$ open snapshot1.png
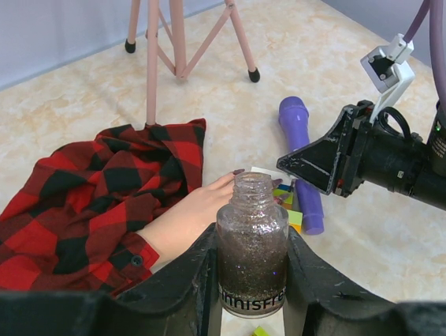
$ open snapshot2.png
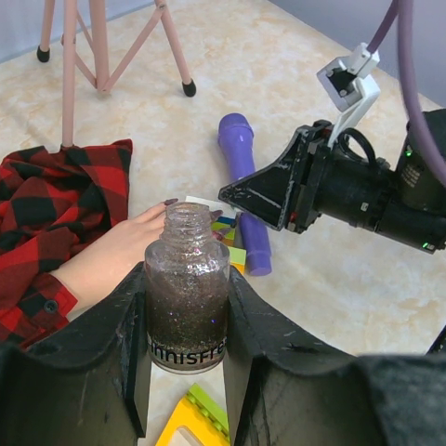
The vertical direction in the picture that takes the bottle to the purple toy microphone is up.
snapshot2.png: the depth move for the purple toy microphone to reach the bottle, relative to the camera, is closer
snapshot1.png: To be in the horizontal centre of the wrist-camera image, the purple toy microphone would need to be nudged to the left.
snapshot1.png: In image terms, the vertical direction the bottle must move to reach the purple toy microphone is up.
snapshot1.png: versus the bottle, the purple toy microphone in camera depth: farther
